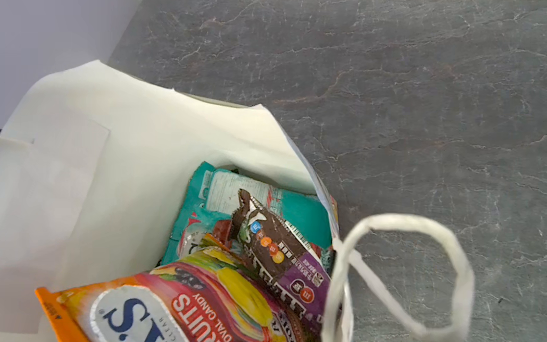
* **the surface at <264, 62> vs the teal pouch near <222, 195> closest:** The teal pouch near <222, 195>.
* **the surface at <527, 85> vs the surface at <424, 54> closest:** The surface at <527, 85>.
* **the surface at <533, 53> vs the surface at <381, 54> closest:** The surface at <533, 53>.
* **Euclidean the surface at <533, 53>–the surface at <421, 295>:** 30 cm.
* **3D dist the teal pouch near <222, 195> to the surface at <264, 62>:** 31 cm.
